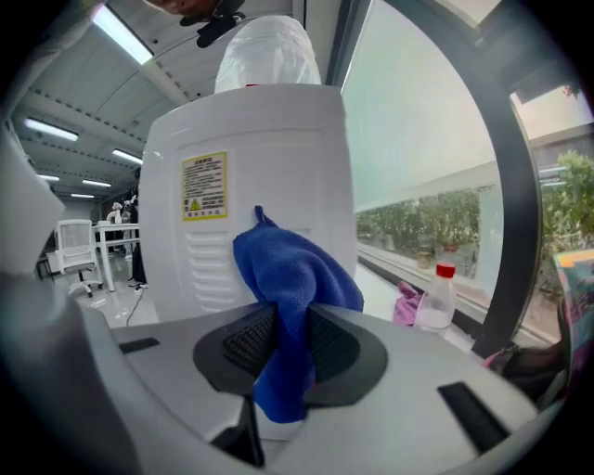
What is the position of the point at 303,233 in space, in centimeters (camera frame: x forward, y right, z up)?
(13.0, 0.5, 0.2)

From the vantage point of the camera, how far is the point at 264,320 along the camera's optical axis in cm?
8.3

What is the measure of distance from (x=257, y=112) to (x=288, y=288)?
0.17m

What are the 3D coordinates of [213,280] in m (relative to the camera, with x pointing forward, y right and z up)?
(0.137, -0.092, -0.050)

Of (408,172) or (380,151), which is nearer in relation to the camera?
(408,172)

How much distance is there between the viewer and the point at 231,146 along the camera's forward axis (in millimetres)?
122

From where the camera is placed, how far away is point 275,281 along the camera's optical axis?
0.10 m

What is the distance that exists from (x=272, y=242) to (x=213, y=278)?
84 mm

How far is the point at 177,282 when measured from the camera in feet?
0.45

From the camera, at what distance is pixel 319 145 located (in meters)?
0.12

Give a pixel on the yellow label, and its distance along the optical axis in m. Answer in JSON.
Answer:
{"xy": [205, 186], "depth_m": 0.126}

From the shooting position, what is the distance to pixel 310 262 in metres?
0.11

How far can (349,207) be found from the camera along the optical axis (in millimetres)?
129

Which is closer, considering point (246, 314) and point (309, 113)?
point (246, 314)

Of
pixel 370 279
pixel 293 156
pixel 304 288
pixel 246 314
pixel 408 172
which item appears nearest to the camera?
pixel 246 314

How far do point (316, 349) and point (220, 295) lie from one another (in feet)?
0.38

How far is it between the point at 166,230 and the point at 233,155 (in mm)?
119

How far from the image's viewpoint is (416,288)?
0.43m

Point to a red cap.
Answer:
(445, 270)
